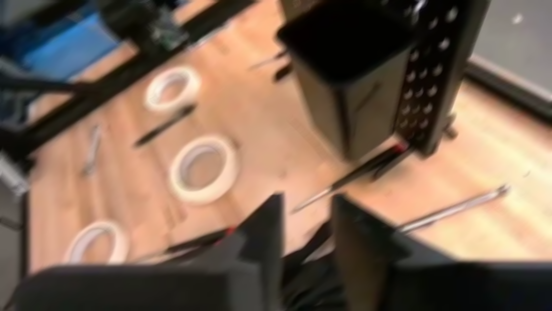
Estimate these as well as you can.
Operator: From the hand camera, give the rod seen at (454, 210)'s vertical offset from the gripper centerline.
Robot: down by 11.4cm
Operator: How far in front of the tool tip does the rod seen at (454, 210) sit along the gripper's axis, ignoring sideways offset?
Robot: roughly 18.3cm
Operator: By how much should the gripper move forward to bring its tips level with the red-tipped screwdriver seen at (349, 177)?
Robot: roughly 24.5cm
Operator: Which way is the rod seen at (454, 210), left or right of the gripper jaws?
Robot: right
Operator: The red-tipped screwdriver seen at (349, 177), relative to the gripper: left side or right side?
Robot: right
